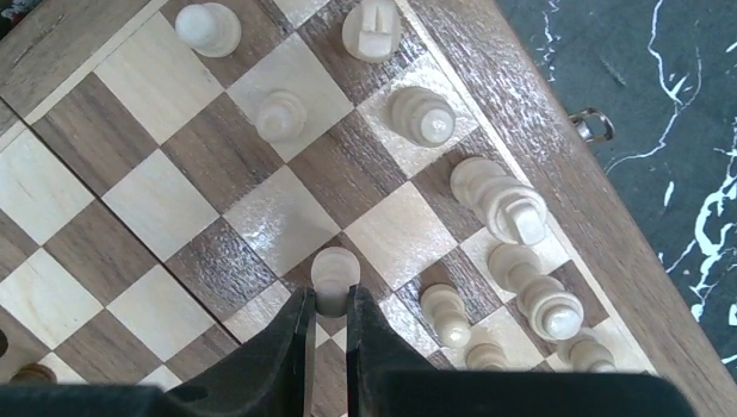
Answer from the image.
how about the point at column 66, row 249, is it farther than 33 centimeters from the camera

no

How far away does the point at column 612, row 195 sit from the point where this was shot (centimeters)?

roughly 18.6 centimeters

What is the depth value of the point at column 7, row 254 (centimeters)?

roughly 18.0 centimeters

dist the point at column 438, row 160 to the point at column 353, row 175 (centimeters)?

roughly 2.9 centimeters

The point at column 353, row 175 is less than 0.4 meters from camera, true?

yes

